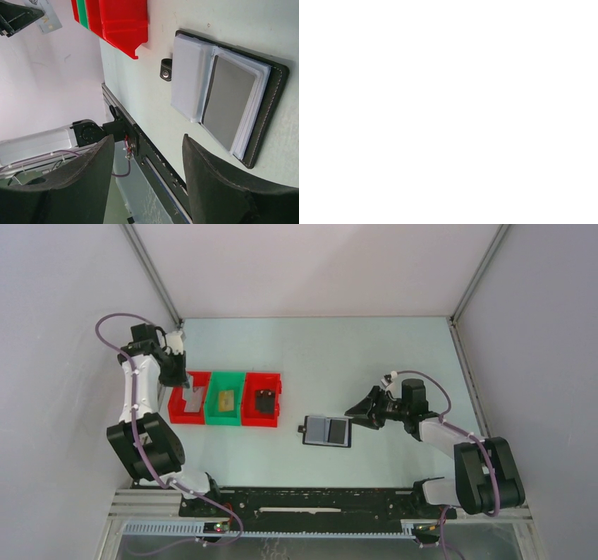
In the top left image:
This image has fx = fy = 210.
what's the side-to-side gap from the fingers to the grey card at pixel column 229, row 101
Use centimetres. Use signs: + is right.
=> +7.8
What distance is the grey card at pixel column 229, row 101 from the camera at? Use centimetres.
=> 19.9
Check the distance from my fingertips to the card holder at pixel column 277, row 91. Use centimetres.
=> 10.5
